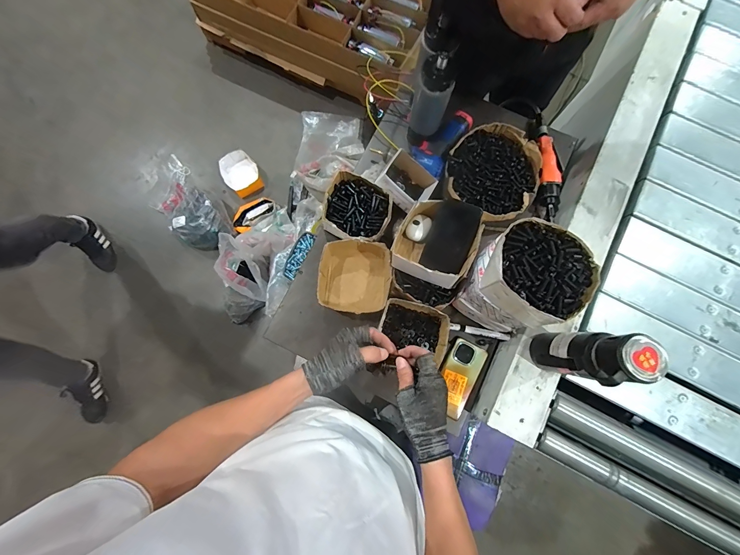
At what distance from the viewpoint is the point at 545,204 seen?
75.3 cm

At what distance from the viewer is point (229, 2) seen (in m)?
1.369

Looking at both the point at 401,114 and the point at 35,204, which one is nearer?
the point at 401,114

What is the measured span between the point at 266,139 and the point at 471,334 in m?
1.332

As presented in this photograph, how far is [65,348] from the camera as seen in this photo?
138.5cm

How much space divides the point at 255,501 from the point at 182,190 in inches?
50.33

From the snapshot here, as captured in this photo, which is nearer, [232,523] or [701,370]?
[232,523]

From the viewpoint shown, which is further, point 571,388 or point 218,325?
point 218,325

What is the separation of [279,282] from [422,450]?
0.785m

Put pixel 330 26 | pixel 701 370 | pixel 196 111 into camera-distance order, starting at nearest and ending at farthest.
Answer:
pixel 701 370 → pixel 330 26 → pixel 196 111

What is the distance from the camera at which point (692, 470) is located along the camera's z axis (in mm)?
617

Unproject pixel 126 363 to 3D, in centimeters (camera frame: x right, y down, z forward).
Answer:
(-94.8, 33.5, 123.2)

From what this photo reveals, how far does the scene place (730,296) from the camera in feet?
2.196

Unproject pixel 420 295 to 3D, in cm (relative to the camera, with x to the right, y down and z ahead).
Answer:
(10.7, 3.8, 66.3)

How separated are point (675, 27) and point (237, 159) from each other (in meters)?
1.523

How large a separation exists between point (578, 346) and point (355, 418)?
1.235ft

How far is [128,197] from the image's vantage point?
1.449m

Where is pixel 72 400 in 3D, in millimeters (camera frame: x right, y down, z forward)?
(-1096, 454, 1166)

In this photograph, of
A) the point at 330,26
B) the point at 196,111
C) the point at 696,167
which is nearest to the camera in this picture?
the point at 696,167

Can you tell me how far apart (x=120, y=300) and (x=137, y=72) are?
3.346 ft

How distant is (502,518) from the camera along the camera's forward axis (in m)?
1.271

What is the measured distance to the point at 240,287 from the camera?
119.7 centimetres

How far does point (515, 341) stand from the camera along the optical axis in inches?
26.81
